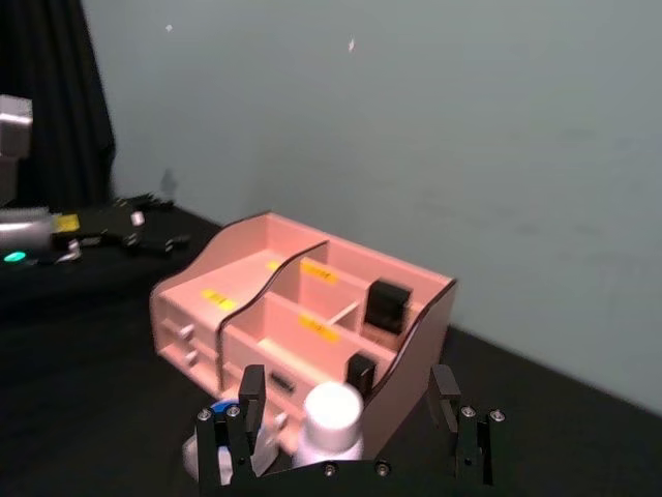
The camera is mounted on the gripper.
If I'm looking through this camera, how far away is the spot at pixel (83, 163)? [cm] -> Around 100.7 centimetres.
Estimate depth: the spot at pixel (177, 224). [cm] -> That's 85.3 centimetres.
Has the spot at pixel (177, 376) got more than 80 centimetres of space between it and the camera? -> no
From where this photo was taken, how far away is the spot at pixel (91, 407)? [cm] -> It's 40.8 centimetres away.
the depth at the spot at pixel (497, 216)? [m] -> Its depth is about 0.529 metres.
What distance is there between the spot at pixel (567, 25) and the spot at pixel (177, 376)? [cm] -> Somewhere around 56.8 centimetres.
